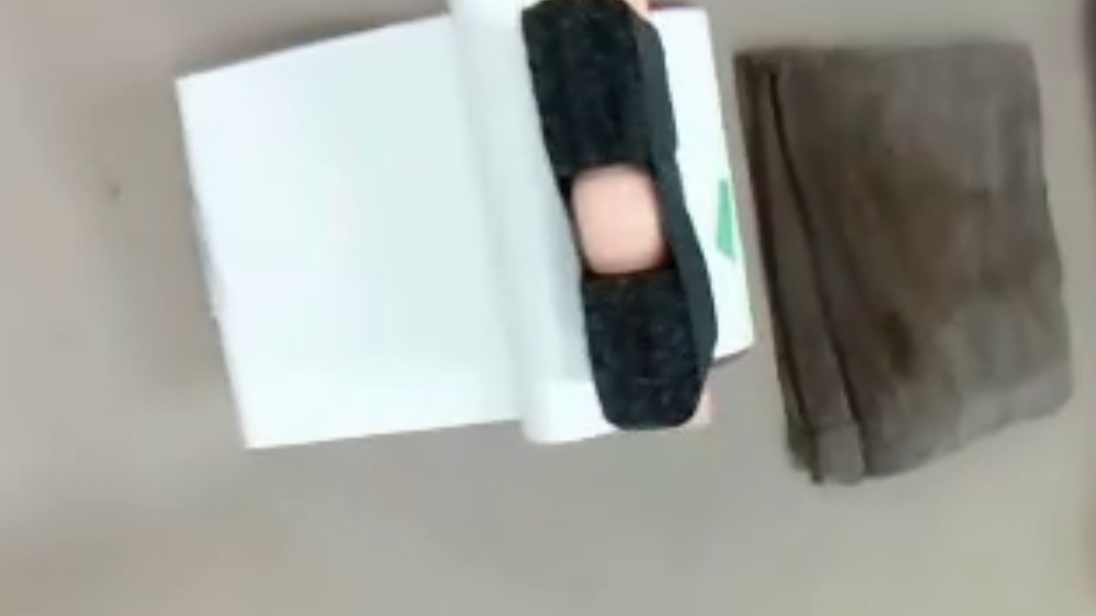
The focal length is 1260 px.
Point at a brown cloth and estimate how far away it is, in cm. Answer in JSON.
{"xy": [894, 155], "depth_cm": 47.2}
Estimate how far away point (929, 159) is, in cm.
48.4
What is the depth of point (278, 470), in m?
0.339
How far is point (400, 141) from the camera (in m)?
0.297
